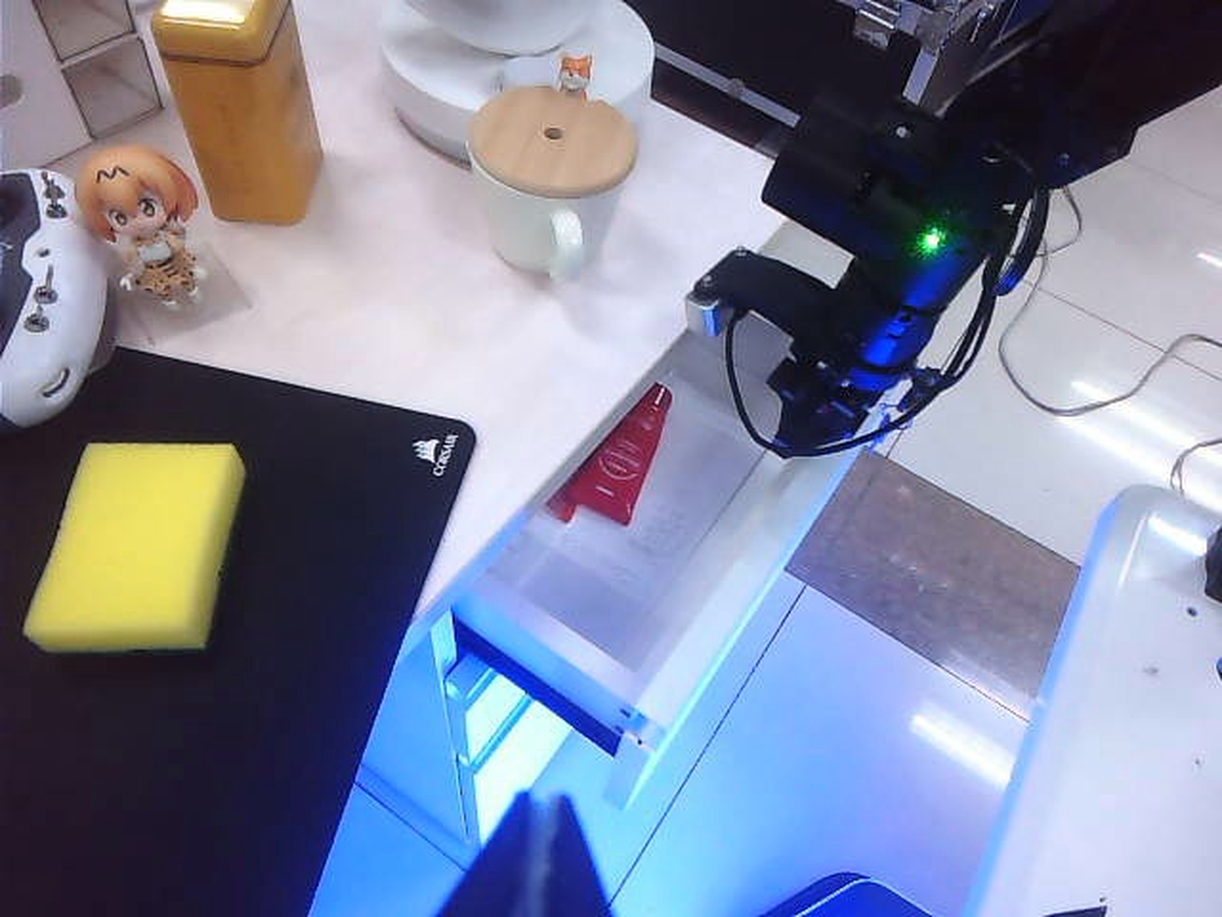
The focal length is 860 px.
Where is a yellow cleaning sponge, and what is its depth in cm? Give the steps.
Position in the image: (134, 545)
Endpoints: (111, 652), (159, 443)
Size in the image = √((159 - 111)² + (652 - 443)²) = 214 px
Real size ≈ 10.2 cm
Depth = focal length × real size / size in the image = 860 × 10.2 / 214 = 41.0 cm
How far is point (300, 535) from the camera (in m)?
0.45
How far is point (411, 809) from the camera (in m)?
1.06
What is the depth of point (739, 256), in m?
0.52
